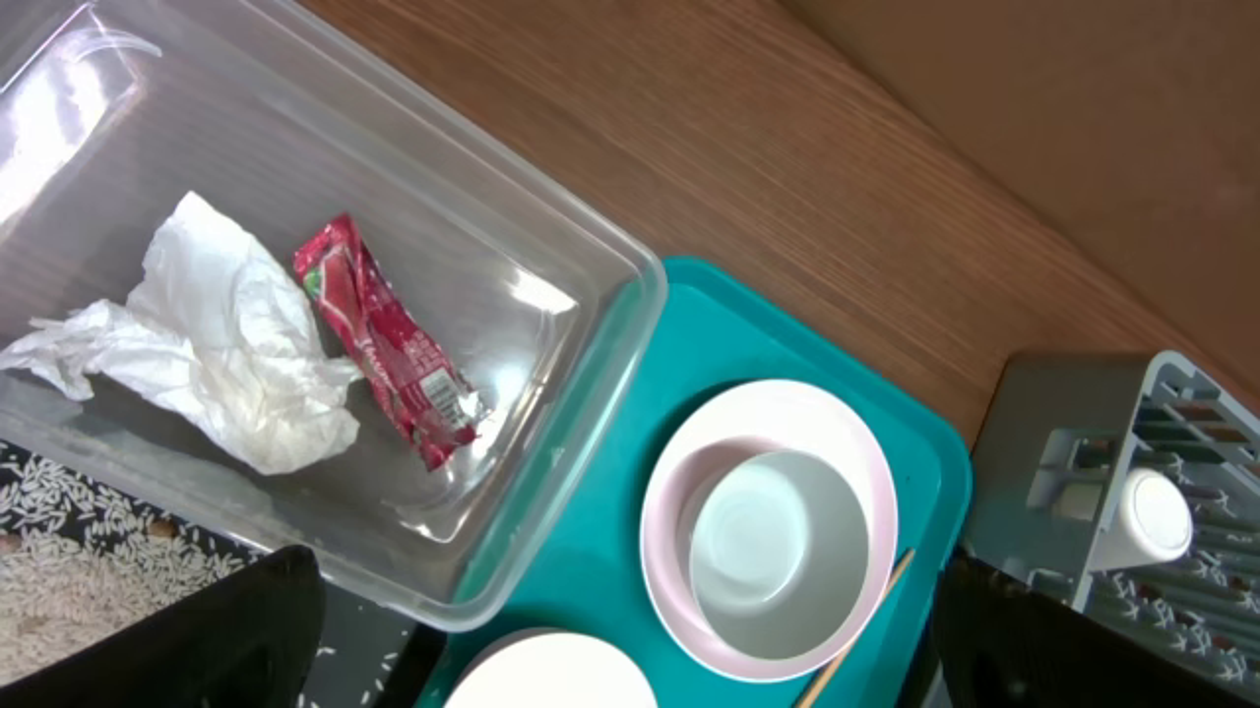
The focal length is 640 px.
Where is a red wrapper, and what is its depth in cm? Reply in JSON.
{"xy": [426, 396], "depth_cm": 33.8}
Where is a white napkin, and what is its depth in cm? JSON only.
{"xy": [207, 345], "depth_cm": 28.4}
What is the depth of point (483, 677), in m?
0.31
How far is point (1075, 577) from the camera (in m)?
0.38
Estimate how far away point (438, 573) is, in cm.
34.6
